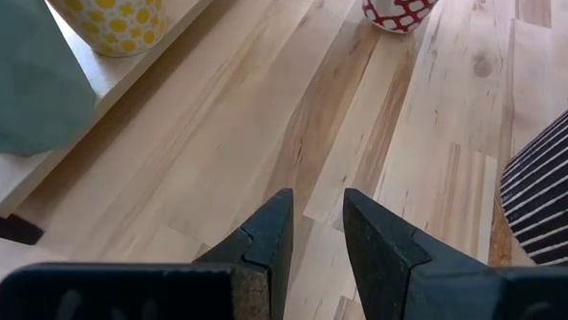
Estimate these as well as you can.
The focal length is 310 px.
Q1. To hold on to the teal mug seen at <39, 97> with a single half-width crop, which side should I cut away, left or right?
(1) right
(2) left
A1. 1

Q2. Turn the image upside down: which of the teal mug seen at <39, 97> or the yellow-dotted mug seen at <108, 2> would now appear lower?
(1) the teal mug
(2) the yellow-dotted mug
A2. 2

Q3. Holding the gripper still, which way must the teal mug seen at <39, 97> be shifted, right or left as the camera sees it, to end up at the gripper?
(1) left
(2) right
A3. 2

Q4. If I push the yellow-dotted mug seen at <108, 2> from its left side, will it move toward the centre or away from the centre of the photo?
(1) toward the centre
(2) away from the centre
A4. 1

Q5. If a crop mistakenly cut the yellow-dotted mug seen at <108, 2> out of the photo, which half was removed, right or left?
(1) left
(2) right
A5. 1

